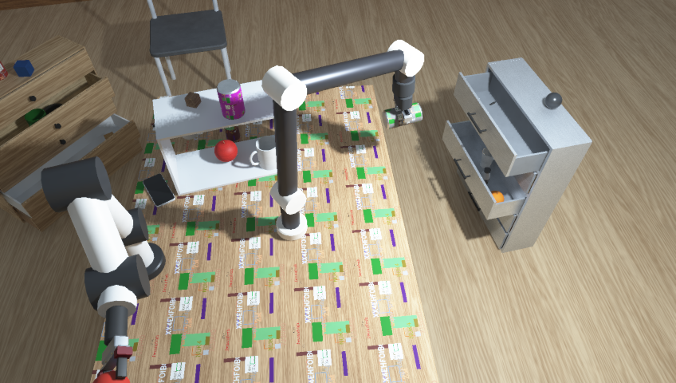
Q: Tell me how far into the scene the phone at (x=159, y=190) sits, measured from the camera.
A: About 6 feet
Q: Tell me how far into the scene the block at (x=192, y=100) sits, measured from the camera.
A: About 5 feet
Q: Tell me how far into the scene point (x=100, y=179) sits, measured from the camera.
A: About 3 feet
